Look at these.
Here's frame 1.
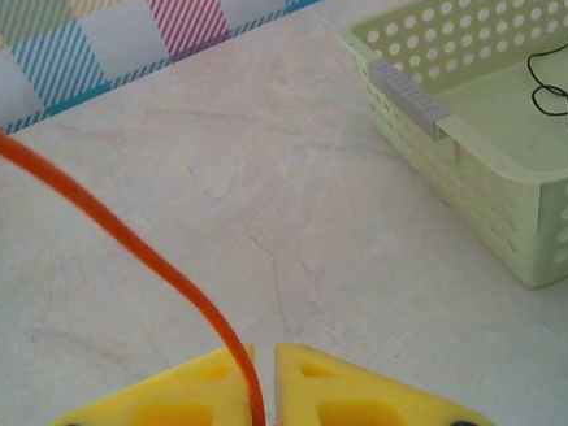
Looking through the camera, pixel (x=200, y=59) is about 589 mm away.
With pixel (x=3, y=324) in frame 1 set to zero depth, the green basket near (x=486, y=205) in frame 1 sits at -76 mm.
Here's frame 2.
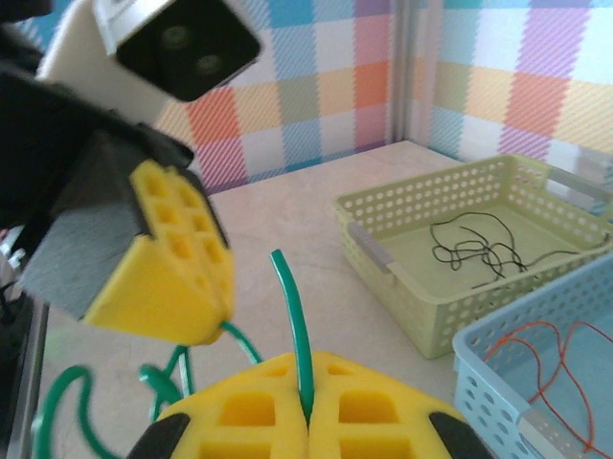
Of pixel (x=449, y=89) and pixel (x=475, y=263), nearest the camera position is pixel (x=475, y=263).
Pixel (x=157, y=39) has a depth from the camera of 121 mm.
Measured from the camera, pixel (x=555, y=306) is 315 mm away.
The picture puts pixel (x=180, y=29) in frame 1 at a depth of 641 mm.
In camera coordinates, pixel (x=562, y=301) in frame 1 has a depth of 261 mm.
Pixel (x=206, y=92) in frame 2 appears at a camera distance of 151 mm.
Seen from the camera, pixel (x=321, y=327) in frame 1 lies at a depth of 283 mm.
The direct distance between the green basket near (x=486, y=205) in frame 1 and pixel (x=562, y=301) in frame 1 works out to 58 mm.
